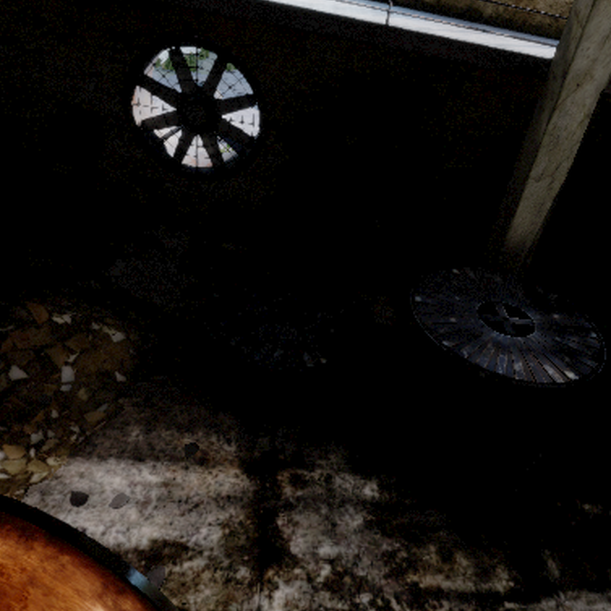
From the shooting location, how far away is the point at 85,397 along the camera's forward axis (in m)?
6.07

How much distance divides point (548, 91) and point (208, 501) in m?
5.53

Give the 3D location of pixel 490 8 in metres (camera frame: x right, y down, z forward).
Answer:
(2.73, -4.34, 7.30)

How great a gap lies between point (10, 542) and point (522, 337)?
4378 mm

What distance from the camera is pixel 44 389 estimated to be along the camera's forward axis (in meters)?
5.86

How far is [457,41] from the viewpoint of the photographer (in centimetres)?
537

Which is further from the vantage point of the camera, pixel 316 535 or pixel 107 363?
pixel 107 363

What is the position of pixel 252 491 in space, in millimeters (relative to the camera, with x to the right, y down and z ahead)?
(-504, 1886, 5361)

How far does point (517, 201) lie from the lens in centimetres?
579

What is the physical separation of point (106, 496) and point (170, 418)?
3.53ft

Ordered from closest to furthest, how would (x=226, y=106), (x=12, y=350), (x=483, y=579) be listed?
(x=483, y=579)
(x=12, y=350)
(x=226, y=106)

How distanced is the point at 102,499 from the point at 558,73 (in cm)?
622

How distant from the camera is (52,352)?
19.9ft

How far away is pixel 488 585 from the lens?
472 centimetres

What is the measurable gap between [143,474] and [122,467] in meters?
0.23

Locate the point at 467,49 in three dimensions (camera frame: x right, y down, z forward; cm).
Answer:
(180, -281, 550)

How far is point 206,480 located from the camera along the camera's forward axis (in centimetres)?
543

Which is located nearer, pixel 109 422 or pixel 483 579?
pixel 483 579

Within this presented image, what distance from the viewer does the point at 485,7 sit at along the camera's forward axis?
7.30m

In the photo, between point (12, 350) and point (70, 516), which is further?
point (12, 350)

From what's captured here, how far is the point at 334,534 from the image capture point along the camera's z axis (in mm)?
5050

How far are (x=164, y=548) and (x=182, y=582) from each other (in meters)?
0.37

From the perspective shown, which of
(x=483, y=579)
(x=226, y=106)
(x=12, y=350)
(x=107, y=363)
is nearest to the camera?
(x=483, y=579)
